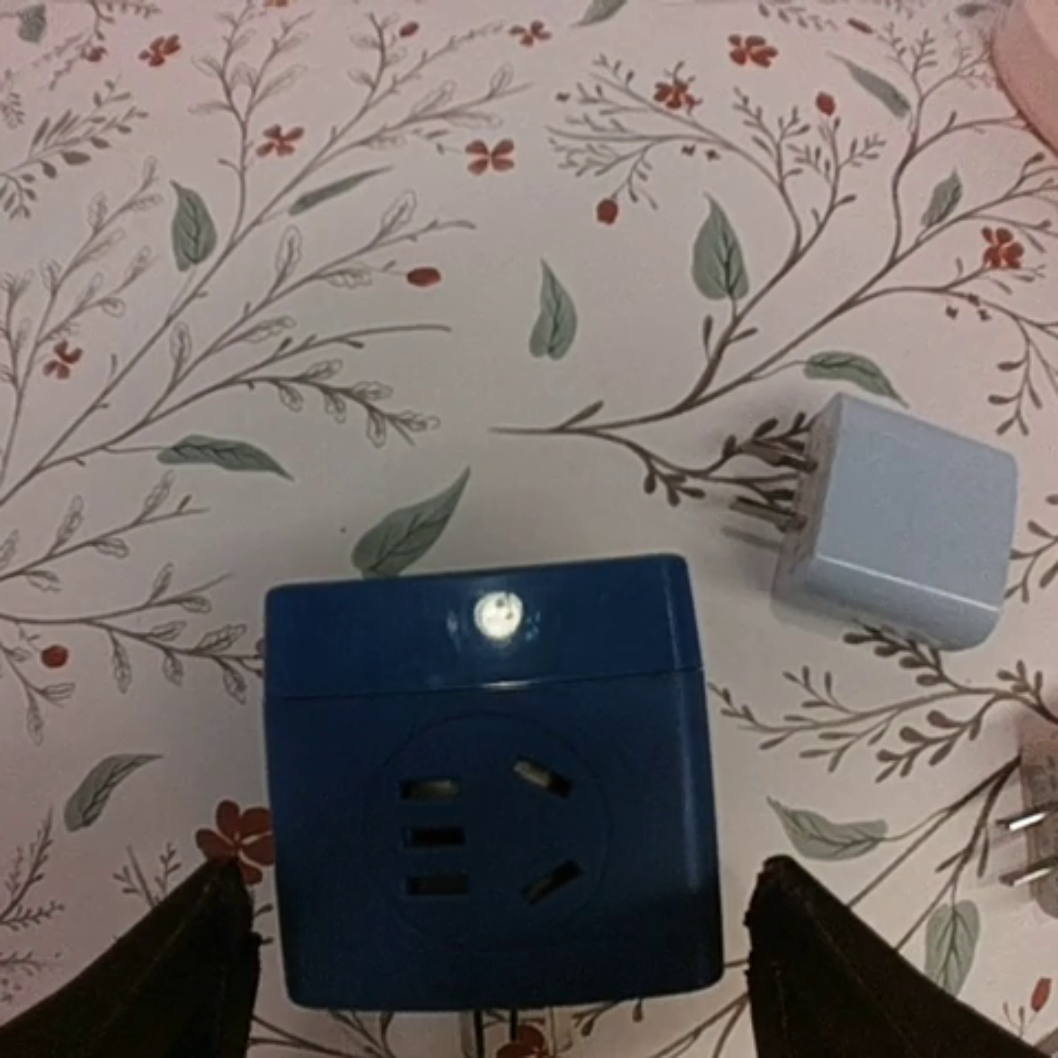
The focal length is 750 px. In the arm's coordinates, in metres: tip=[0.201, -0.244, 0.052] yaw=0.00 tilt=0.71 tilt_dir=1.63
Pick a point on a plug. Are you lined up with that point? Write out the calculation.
Plug: pixel (898, 527)
Spot straight below the gripper: (500, 907)
Gap right in the picture ≈ 0.073 m
Gap up in the picture ≈ 0.058 m
Picture right, in the arm's axes = (cos(yaw), sin(yaw)) = (cos(0.00), sin(0.00)) = (1.000, 0.000)
Picture up, in the arm's axes = (-sin(yaw), cos(yaw)) = (0.000, 1.000)
Move = gap right × picture right + gap up × picture up = 0.073 × (1.000, 0.000) + 0.058 × (0.000, 1.000) = (0.073, 0.058) m
Target = tip + move = (0.201, -0.244) + (0.073, 0.058) = (0.274, -0.186) m
Length of the move = √(0.073² + 0.058²) = 0.093 m
Lined up (within 0.02 m)? 0.093 ≥ 0.02, so no
